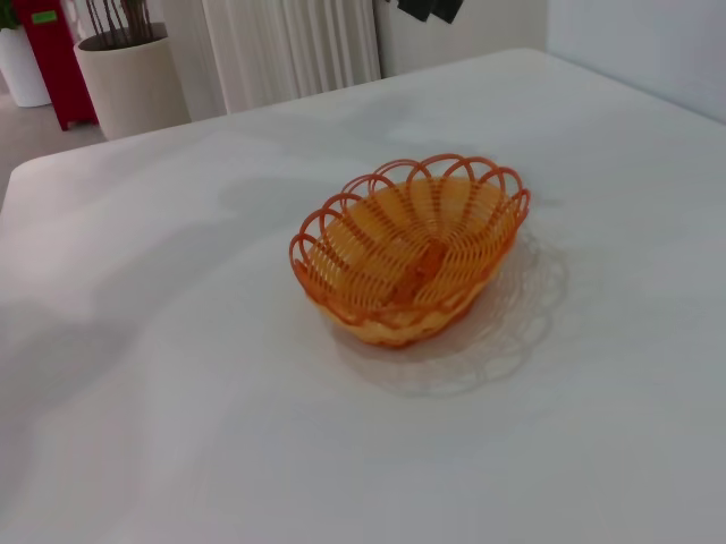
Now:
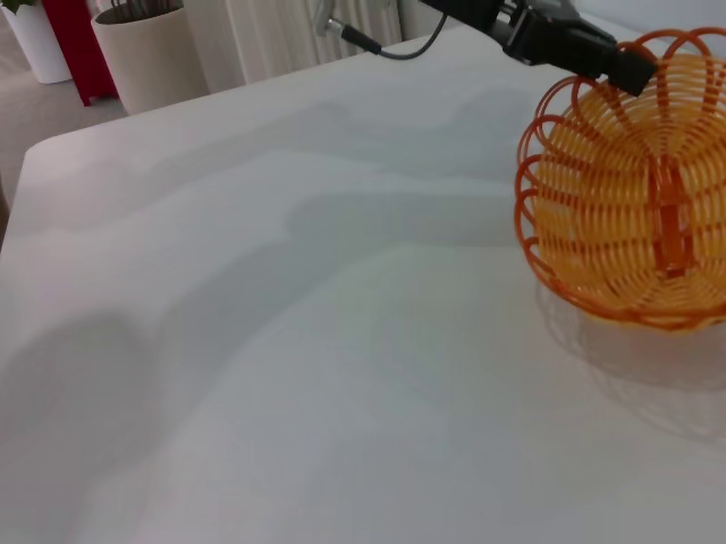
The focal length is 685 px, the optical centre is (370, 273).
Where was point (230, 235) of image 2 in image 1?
[213, 255]
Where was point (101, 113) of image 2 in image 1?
[80, 138]
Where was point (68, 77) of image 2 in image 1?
[47, 102]
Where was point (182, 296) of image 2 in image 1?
[164, 312]
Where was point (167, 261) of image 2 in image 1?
[150, 278]
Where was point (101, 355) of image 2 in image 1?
[84, 367]
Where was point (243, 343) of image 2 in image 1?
[224, 358]
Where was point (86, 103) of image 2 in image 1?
[64, 128]
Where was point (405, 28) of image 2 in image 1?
[384, 65]
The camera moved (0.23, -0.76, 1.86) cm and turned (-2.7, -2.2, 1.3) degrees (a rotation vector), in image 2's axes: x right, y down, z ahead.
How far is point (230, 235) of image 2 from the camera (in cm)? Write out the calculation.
Same point in image 1: (213, 255)
Lens distortion: small
Without the rotation = (213, 255) rotated by (2.7, 2.2, -1.3) degrees = (239, 226)
Disparity in x = 239 - 230 = 9 px, too small to triangulate
Depth ≈ 48.0 cm
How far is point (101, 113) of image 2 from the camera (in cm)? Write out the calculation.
Same point in image 1: (80, 138)
Lens distortion: small
Without the rotation = (80, 138) rotated by (2.7, 2.2, -1.3) degrees = (104, 113)
Disparity in x = 104 - 101 = 3 px, too small to triangulate
Depth ≈ 251.9 cm
